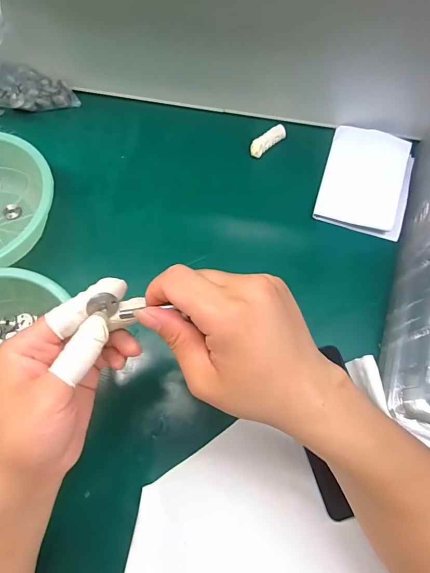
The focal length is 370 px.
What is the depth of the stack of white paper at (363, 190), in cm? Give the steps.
Edges: (382, 131), (354, 230)
Actual size: about 13.5 cm
Apparent size = sqrt((382 - 354)^2 + (230 - 131)^2) = 103 px
Depth = focal length * actual size / apparent size = 370 * 13.5 / 103 = 48.5 cm
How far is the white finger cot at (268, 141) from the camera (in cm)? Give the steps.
Edges: (250, 154), (284, 127)
Actual size: about 5.9 cm
Apparent size = sqrt((284 - 250)^2 + (154 - 127)^2) = 43 px
Depth = focal length * actual size / apparent size = 370 * 5.9 / 43 = 50.8 cm
